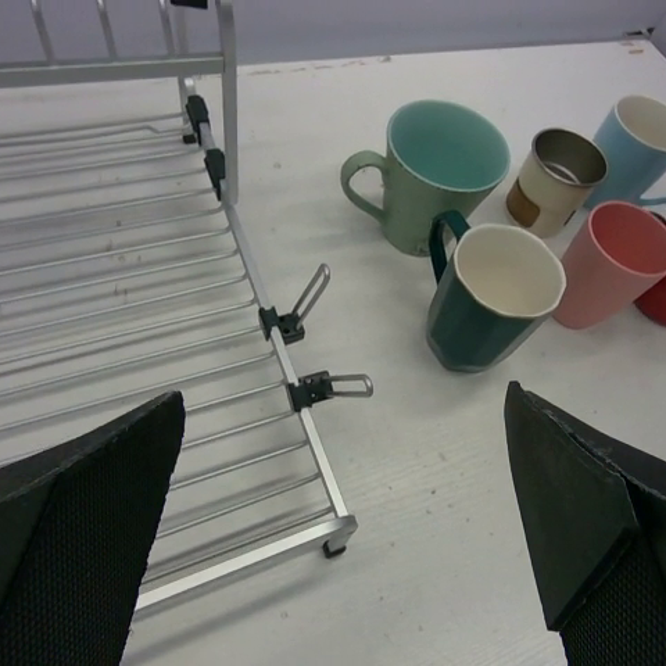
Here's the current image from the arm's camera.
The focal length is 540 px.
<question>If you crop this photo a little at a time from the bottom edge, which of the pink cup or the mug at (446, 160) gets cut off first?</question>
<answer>the pink cup</answer>
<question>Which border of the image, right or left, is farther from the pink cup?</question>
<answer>left</answer>
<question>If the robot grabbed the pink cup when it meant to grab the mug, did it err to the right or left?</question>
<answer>right</answer>
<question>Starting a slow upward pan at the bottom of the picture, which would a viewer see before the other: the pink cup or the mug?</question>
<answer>the pink cup</answer>
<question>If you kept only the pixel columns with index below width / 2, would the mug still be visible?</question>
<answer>no</answer>
